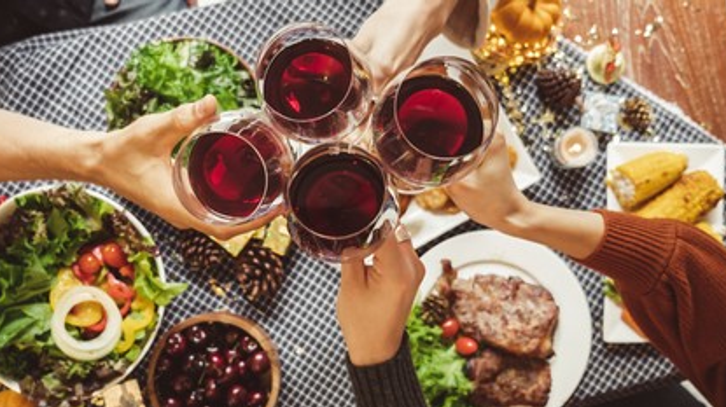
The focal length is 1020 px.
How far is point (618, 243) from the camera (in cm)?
119.7
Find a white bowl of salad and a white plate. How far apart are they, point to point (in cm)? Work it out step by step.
White bowl of salad: at (58, 294), depth: about 122.1 cm
White plate: at (530, 271), depth: about 130.2 cm
Gap in the image plane: about 58.7 cm
Depth gap = 130.2 - 122.1 = 8.1 cm
Straight-line distance = sqrt(gap in the image plane^2 + depth gap^2) = sqrt(58.7^2 + 8.1^2) = 59.3 cm
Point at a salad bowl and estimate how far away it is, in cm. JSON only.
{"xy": [51, 283], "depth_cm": 122.1}
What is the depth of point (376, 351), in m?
1.119
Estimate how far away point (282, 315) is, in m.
1.283
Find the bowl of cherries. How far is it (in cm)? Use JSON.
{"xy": [214, 379], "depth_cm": 119.9}
